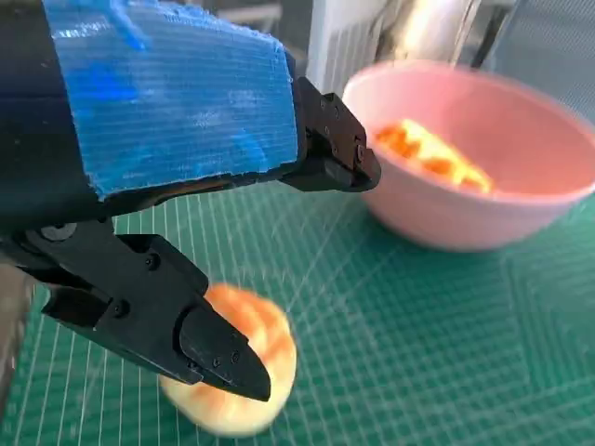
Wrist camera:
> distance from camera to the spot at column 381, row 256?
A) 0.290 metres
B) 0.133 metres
A) 0.290 metres
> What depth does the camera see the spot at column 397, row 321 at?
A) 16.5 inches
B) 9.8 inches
B) 9.8 inches
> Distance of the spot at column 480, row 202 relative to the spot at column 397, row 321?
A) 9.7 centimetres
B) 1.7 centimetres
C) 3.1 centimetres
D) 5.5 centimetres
A) 9.7 centimetres
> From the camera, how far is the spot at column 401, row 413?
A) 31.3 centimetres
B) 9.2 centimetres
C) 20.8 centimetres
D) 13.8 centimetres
C) 20.8 centimetres
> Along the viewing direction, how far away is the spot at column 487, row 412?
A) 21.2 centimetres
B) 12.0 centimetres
A) 21.2 centimetres
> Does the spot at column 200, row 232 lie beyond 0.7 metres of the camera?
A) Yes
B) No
B) No
